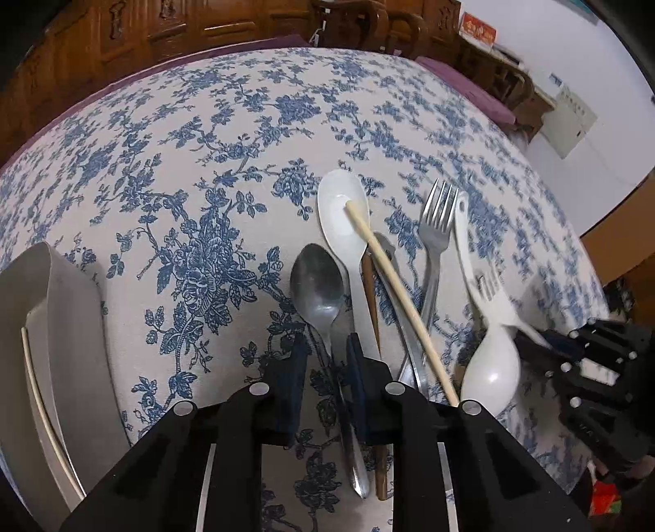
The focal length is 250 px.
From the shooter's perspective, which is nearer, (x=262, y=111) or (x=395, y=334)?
(x=395, y=334)

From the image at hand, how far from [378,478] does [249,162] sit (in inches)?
9.14

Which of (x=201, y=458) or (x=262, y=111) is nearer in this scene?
(x=201, y=458)

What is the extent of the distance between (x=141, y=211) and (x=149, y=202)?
1.0cm

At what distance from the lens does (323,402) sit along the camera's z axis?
0.391 feet

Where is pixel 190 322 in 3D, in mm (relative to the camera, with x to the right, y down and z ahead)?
(-76, 25, 124)

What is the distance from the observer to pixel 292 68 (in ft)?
0.895

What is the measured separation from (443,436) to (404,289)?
0.290ft

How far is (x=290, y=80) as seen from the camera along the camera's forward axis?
0.832ft

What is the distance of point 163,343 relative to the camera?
116mm

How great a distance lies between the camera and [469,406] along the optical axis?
0.064 metres

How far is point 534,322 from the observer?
0.528 ft

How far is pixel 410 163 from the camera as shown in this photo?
207 millimetres

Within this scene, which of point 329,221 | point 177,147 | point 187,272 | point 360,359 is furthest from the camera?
point 177,147

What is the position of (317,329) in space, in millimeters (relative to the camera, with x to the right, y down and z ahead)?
(-5, 27, 132)

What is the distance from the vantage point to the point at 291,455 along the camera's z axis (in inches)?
4.13

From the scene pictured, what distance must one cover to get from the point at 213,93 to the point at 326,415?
0.345m

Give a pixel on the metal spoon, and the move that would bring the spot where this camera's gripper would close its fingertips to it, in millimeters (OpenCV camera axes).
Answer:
[317,287], offset (-5, -30, 2)
